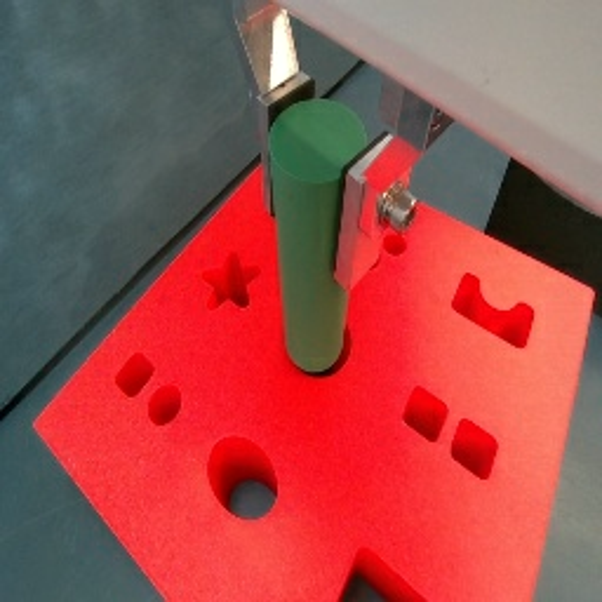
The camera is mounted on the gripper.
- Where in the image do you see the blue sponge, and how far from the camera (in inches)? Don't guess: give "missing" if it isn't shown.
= missing
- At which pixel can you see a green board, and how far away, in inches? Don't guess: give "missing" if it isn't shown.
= missing
